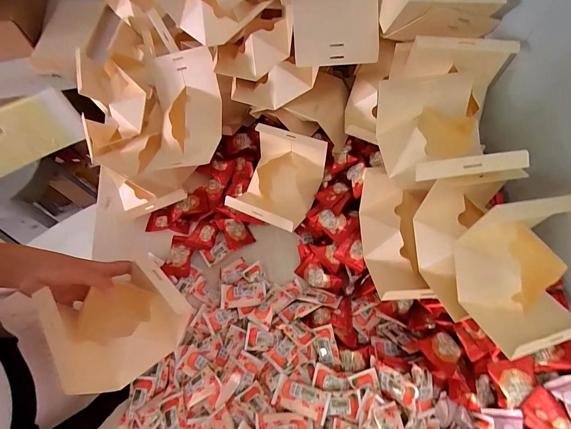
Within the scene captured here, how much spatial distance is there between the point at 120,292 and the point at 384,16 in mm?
564

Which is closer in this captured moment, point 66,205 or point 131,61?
point 131,61

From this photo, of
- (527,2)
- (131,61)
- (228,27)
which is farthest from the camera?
(131,61)

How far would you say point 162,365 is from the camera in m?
0.479

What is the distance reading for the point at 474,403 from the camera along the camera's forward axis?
40.2cm

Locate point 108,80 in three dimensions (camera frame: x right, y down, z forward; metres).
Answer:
(-0.363, -0.273, 0.625)

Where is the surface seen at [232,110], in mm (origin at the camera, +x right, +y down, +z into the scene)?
(-113, -220, 647)

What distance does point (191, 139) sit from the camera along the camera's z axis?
53.8 centimetres

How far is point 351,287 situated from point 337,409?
17.9 cm

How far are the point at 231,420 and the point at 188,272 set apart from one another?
0.779 feet

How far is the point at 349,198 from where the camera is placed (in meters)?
0.533

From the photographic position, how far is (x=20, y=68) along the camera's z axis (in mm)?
781

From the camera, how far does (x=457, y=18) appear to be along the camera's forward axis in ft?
1.371

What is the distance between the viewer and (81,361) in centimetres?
32.0

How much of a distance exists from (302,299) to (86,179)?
1.105m

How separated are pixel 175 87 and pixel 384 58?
0.371m

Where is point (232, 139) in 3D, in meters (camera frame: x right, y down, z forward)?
(-0.109, -0.153, 0.625)

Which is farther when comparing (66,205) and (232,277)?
(66,205)

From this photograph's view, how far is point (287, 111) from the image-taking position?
0.538 metres

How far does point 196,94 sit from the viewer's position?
56.8 centimetres

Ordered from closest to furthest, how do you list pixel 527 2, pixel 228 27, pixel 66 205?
pixel 527 2 < pixel 228 27 < pixel 66 205

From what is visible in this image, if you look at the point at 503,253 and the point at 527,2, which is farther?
the point at 527,2

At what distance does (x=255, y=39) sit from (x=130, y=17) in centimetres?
44.7
